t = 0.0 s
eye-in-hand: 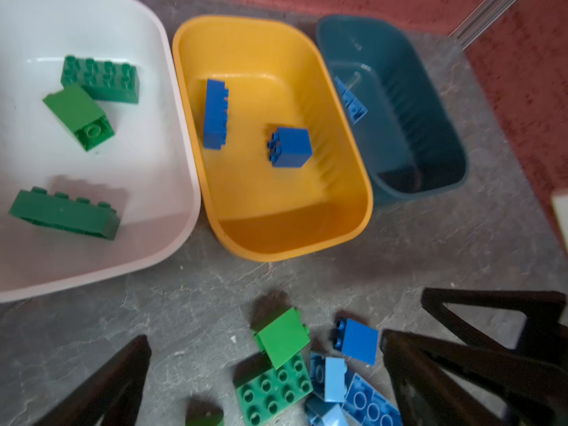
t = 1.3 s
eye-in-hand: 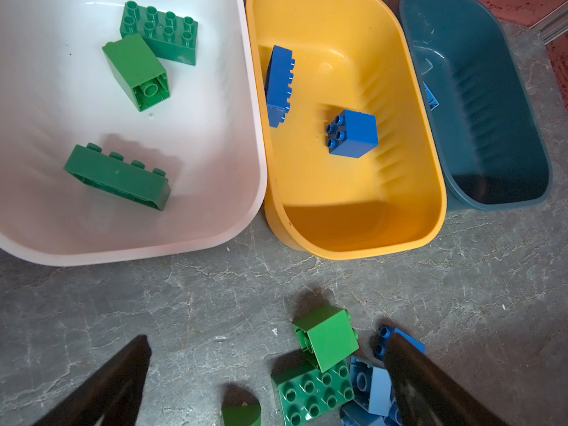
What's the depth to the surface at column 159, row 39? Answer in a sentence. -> The surface at column 159, row 39 appears at a camera distance of 20.7 centimetres.
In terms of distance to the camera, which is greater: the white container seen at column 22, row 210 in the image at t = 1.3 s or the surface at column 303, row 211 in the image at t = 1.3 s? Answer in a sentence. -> Checking the white container seen at column 22, row 210 in the image at t = 1.3 s against the surface at column 303, row 211 in the image at t = 1.3 s, the farther from the camera turns out to be the surface at column 303, row 211 in the image at t = 1.3 s.
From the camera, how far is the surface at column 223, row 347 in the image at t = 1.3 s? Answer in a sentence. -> Looking through the camera, the surface at column 223, row 347 in the image at t = 1.3 s is about 19.8 centimetres away.
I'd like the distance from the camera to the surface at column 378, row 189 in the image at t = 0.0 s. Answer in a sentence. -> The camera depth at the surface at column 378, row 189 in the image at t = 0.0 s is 25.8 centimetres.
